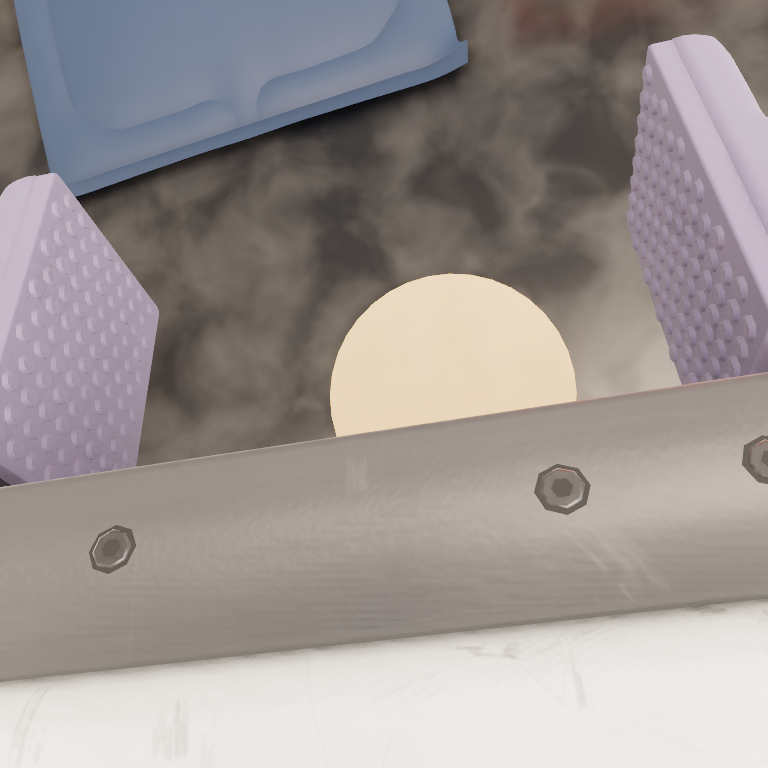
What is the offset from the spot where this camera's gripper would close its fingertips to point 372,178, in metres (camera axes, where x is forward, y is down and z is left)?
(0.215, -0.066, 0.002)

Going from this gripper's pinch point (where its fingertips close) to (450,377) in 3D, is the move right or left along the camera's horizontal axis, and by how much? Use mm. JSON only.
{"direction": "right", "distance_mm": 34}

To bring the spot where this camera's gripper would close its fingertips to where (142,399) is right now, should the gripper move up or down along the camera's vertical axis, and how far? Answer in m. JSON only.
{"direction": "down", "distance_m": 0.036}

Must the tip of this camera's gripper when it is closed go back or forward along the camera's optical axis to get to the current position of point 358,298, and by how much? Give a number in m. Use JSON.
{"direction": "forward", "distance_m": 0.210}

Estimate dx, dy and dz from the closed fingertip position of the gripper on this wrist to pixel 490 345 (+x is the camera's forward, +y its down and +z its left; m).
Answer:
(0.190, 0.016, -0.052)

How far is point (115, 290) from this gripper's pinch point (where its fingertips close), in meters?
0.048

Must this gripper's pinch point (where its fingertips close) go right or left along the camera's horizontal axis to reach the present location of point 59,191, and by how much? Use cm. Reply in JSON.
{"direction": "left", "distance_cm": 5.0}

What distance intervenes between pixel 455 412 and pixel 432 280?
0.201 ft

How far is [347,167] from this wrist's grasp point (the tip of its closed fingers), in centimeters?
23.0

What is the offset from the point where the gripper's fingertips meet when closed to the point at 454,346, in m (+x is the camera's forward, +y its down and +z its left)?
(0.193, 0.016, -0.036)

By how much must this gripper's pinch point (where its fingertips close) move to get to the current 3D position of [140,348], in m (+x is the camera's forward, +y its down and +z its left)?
(0.009, 0.026, 0.043)

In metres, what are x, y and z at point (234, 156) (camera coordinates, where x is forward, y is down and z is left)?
(0.355, -0.114, 0.075)

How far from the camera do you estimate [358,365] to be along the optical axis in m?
0.326

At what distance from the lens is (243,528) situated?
0.068 metres

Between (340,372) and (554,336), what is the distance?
97mm

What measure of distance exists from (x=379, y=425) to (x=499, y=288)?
0.082 metres

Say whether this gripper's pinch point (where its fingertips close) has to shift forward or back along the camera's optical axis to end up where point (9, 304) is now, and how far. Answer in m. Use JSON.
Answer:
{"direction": "back", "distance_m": 0.025}

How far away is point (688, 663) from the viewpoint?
0.053 m

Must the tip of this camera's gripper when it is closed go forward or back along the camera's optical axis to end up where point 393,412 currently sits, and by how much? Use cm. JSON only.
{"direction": "forward", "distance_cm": 19.4}

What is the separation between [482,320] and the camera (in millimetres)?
319
